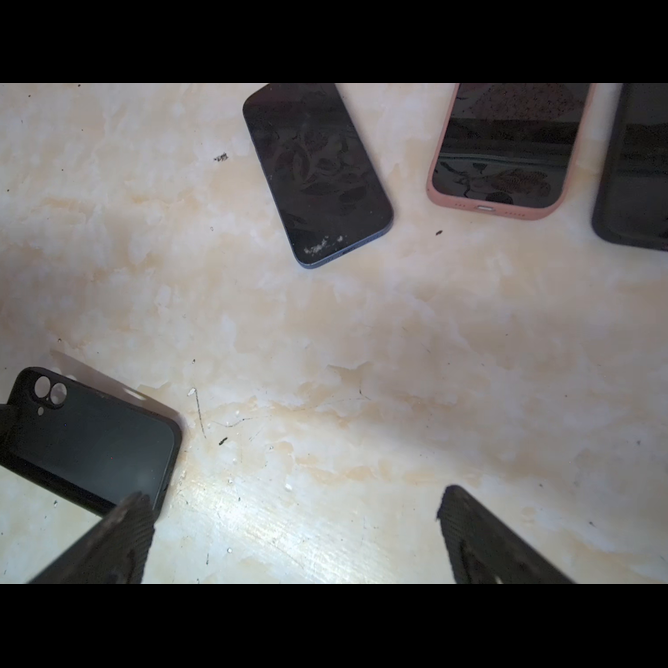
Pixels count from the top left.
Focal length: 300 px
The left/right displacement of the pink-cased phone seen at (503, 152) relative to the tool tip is 5.0 in right.
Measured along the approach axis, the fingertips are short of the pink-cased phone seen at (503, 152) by 5.6 in.
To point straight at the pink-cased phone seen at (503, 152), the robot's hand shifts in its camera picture up.
